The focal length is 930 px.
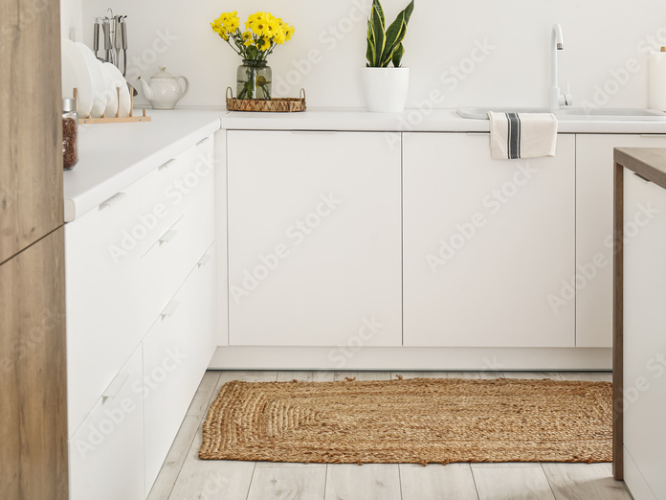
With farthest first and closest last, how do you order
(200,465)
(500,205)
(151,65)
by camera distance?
(151,65), (500,205), (200,465)

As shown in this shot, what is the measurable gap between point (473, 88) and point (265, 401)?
154cm

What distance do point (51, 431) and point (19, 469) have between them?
6.0 inches

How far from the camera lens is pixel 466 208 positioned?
10.4ft

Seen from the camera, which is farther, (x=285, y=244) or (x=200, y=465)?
(x=285, y=244)

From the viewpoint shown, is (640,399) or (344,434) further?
(344,434)

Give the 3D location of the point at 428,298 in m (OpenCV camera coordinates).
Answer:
(0.33, 0.17, 3.22)

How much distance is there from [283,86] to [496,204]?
1.06 m

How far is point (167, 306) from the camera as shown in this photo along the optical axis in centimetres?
239

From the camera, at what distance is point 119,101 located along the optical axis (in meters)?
3.06

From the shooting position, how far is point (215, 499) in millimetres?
2332

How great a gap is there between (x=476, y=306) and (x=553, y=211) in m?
0.42

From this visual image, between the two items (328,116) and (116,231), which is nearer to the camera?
(116,231)

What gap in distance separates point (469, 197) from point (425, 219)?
0.17 metres

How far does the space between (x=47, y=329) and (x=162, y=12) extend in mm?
2529

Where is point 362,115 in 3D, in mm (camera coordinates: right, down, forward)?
(104, -480, 3319)

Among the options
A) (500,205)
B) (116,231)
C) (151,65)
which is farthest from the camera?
(151,65)

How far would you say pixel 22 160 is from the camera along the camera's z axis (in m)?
1.26

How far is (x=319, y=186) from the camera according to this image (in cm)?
318

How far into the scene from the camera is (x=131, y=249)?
1961 mm

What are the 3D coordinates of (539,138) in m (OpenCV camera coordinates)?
(0.69, -0.37, 3.08)

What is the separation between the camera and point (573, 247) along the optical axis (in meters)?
3.15

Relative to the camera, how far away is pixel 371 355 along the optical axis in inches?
130
